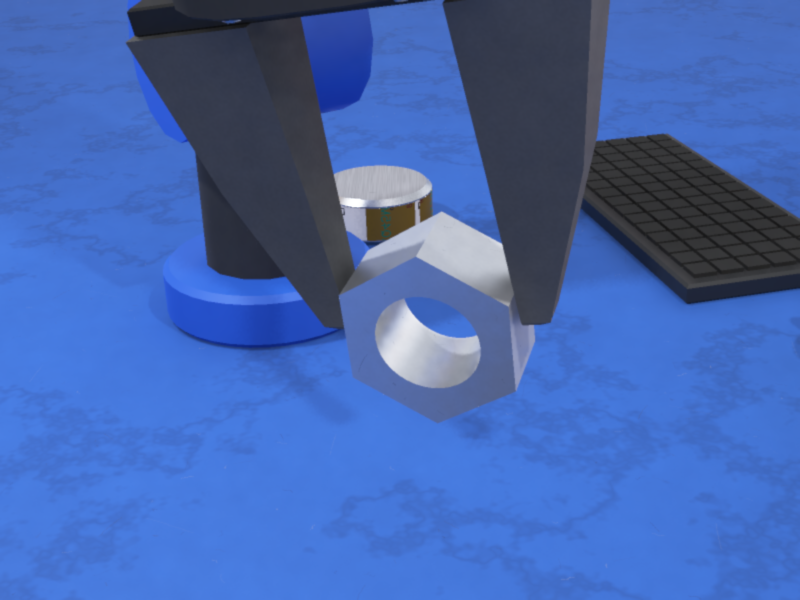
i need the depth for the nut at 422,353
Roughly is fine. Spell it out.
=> Two hundred eighty-one millimetres
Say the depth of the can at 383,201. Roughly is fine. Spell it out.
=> Eight hundred sixty-seven millimetres
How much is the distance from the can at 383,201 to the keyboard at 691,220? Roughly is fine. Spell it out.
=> Two hundred twenty-one millimetres
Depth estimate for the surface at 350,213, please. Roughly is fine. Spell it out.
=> Eight hundred seventy-one millimetres
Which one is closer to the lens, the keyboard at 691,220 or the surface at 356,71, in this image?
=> The surface at 356,71
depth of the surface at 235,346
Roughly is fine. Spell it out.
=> Seven hundred forty millimetres
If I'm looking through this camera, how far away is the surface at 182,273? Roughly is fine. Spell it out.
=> Seven hundred fifty-eight millimetres
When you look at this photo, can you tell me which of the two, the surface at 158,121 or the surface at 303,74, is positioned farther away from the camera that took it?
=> The surface at 158,121
